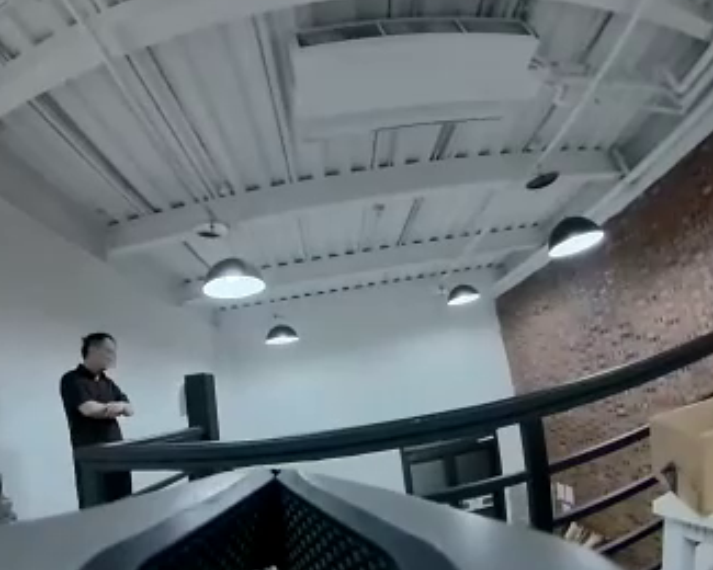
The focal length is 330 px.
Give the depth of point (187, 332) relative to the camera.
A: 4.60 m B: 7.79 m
A
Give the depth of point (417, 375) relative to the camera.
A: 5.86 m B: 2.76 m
A
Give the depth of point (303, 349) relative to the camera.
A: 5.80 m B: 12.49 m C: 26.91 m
A
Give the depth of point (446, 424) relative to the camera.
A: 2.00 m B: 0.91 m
B
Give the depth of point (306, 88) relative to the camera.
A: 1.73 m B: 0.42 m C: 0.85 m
A
